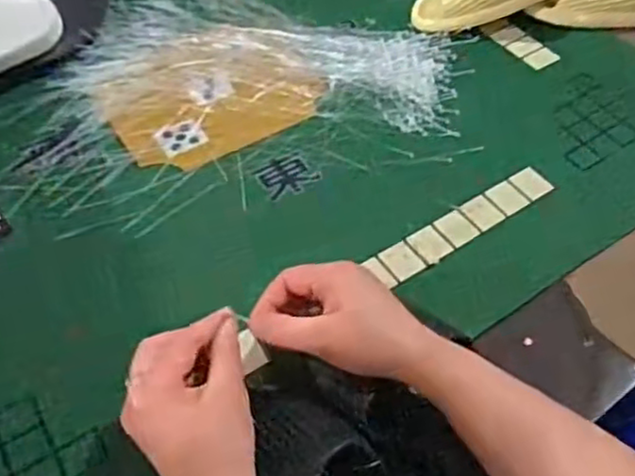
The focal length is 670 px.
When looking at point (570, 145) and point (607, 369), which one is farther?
point (570, 145)

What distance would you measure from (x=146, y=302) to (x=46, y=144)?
0.242 metres

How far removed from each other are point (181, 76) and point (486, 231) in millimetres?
408

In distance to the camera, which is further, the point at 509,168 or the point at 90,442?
the point at 509,168

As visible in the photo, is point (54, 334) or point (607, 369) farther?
point (54, 334)

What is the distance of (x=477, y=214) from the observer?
0.612m

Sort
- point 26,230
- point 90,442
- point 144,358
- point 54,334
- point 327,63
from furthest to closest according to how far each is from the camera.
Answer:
1. point 327,63
2. point 26,230
3. point 54,334
4. point 90,442
5. point 144,358

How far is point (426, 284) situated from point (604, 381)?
0.174 m

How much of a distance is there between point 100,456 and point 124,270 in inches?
6.59

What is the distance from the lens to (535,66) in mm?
734

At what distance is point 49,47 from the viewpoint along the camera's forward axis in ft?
2.729

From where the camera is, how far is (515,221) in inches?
23.87

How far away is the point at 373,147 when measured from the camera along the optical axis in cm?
69.2

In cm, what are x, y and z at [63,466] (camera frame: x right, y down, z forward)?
(-17.1, 16.4, 53.4)

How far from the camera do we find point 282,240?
64.1 cm

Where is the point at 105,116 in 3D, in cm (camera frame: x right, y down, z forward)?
(-21.1, -12.8, 78.4)

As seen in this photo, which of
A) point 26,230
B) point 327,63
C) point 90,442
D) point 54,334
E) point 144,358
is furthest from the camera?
point 327,63

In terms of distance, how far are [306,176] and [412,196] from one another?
0.112 metres

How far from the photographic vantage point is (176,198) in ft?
2.280

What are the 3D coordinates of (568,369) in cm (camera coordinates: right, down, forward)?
(20.0, 10.6, 49.9)

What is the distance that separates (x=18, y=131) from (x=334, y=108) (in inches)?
12.59

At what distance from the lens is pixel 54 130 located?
77.8 centimetres

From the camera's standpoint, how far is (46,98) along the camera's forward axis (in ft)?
2.658
